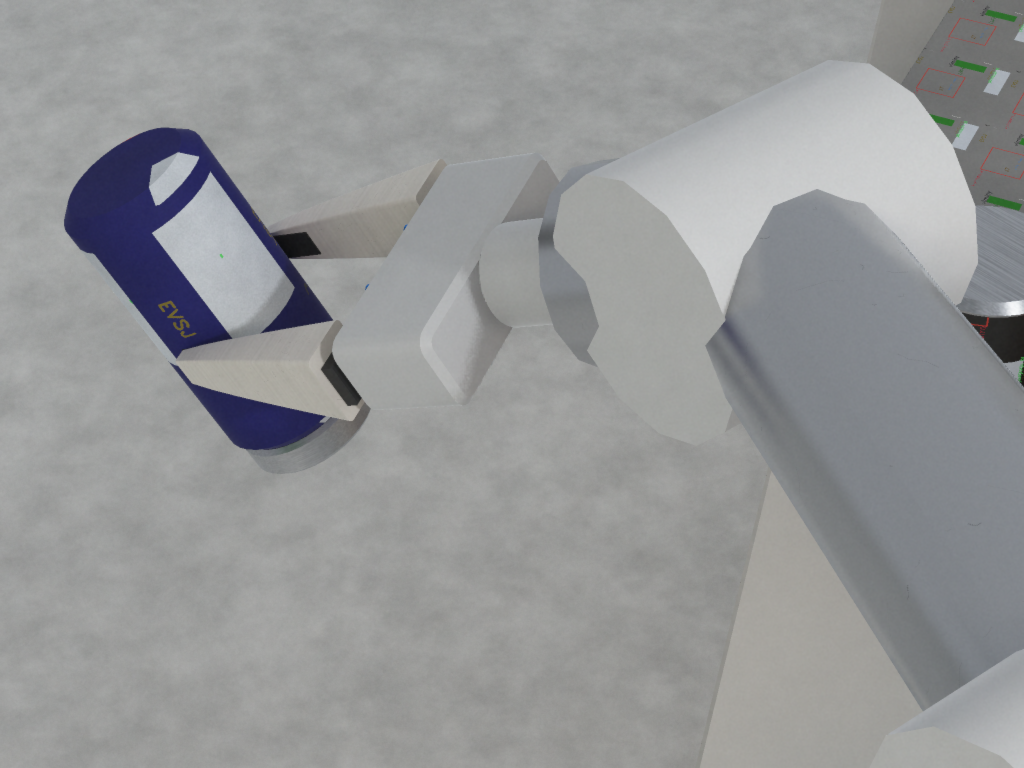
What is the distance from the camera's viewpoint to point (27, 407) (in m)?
2.445

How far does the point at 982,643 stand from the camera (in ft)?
1.949

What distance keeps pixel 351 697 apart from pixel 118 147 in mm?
1245

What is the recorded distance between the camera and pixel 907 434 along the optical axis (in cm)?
65.6

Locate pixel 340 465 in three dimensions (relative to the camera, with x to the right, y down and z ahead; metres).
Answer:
(-0.174, 0.083, 2.370)

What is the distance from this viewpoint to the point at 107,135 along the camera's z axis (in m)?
2.794

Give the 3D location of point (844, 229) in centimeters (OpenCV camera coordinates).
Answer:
(10.6, -4.9, 74.6)

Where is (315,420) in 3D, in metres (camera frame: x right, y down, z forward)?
(-0.083, 0.015, 0.981)

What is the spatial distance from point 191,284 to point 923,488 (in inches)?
15.33

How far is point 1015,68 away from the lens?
1204mm

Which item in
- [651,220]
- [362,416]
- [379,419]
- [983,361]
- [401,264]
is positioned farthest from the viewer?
[379,419]

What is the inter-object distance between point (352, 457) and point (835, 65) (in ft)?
5.232

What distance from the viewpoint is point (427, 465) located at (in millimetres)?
2367

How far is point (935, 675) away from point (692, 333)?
0.190 m

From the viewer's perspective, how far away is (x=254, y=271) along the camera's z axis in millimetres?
949

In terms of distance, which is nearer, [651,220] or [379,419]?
[651,220]

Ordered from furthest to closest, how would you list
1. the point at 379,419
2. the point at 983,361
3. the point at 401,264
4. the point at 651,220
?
the point at 379,419, the point at 401,264, the point at 651,220, the point at 983,361

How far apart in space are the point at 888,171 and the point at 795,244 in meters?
0.058

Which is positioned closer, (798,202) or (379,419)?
(798,202)

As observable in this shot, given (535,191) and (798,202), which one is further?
(535,191)

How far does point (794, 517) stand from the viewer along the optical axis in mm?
1048

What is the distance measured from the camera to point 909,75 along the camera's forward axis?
1.202 m

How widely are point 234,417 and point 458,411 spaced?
1.447 m
